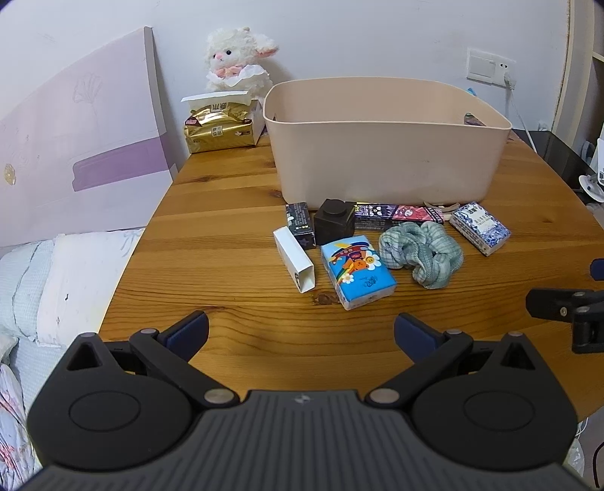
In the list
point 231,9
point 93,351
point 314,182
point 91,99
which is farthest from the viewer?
point 91,99

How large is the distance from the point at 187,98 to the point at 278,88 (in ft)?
0.65

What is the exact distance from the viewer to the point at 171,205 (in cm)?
38.5

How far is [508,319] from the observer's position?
20.9 cm

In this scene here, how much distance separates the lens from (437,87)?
1.227 feet

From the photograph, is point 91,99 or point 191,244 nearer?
point 191,244

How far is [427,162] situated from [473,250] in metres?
0.11

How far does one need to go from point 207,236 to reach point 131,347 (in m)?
0.26

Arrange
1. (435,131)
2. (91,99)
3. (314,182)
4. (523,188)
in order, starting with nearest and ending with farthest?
(435,131)
(314,182)
(523,188)
(91,99)

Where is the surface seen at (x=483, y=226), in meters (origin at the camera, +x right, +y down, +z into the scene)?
(0.200, -0.023, 0.266)

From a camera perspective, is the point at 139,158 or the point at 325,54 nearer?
the point at 325,54

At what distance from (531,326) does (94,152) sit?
97.6 cm

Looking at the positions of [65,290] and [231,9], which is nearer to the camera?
[231,9]

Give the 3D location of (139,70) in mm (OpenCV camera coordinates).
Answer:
(-393, -426, 495)

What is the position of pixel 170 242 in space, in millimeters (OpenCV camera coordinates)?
(-166, -6, 327)

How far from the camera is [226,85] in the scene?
1.603 ft

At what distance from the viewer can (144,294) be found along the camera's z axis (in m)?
0.27

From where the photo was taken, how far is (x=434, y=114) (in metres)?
0.41

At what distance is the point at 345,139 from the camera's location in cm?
25.3

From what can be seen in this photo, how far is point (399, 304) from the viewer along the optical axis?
0.24m

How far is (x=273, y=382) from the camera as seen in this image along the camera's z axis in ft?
0.66

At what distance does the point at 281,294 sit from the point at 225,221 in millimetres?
135

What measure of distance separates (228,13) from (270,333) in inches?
26.74
